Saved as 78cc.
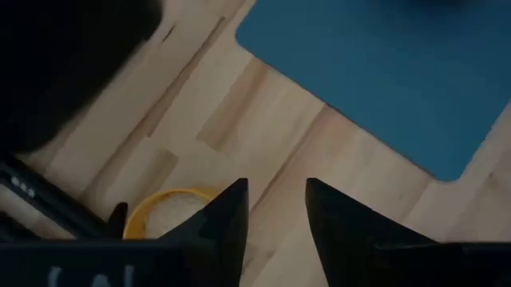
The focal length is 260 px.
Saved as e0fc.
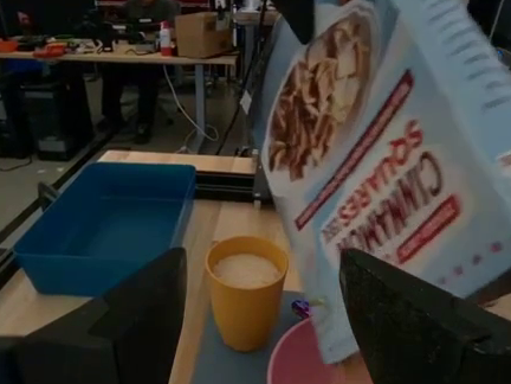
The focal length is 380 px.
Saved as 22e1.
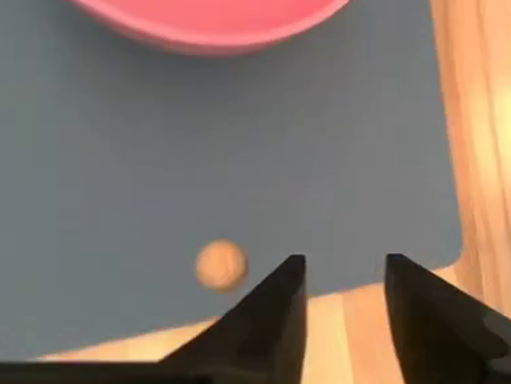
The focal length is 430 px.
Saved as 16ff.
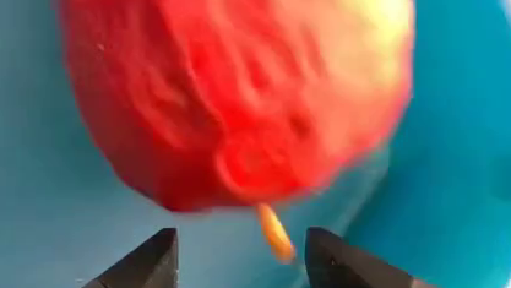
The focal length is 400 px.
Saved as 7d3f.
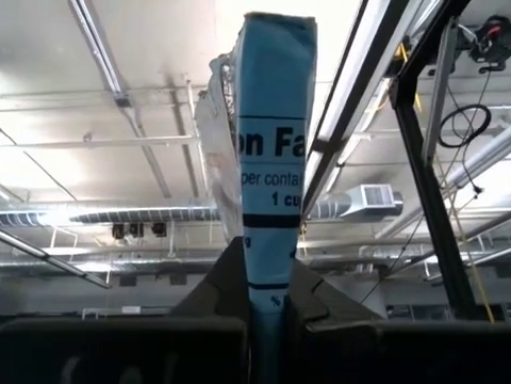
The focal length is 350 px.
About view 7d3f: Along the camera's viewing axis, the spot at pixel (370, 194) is one hundred sixty-three inches out.
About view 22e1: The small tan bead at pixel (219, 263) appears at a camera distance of nine inches.
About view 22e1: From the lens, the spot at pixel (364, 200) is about nine inches away.
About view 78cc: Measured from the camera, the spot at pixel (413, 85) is eleven inches away.
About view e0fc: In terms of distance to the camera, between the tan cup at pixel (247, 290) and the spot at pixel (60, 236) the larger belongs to the spot at pixel (60, 236).
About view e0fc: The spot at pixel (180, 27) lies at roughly ninety-nine inches from the camera.
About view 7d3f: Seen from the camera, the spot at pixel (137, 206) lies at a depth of one hundred sixty-five inches.
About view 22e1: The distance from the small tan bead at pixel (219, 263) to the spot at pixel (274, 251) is one inch.
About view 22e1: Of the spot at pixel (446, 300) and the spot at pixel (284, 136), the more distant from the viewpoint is the spot at pixel (284, 136).
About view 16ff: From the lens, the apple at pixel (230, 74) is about three inches away.
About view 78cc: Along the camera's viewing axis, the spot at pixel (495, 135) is eleven inches out.
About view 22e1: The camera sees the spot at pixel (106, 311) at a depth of eight inches.
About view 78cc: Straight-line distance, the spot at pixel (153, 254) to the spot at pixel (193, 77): ten inches.
